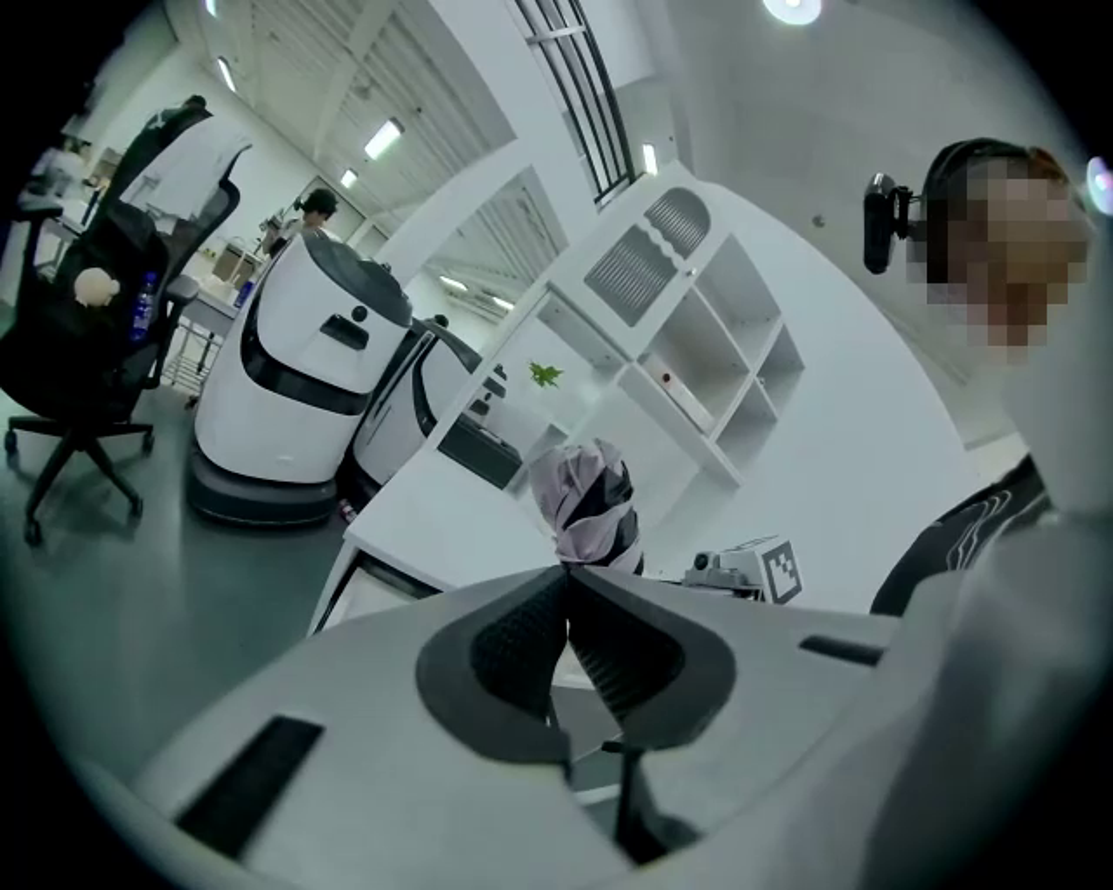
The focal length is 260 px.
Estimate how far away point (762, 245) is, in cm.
126.9
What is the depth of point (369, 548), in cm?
25.5
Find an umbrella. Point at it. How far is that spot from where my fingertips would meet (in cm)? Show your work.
Where the fingertips would meet: pixel (577, 560), depth ≈ 11.0 cm
Umbrella: pixel (590, 501), depth ≈ 18.1 cm
Ahead = object depth - fingertip depth = 18.1 - 11.0 = 7.1 cm
Right of the fingertips ≈ 1.4 cm
Down from the fingertips ≈ -1.0 cm
Total distance = √(ahead² + right² + down²) = √(7.1² + 1.4² + (-1.0)²) = 7.3 cm
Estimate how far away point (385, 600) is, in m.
0.32
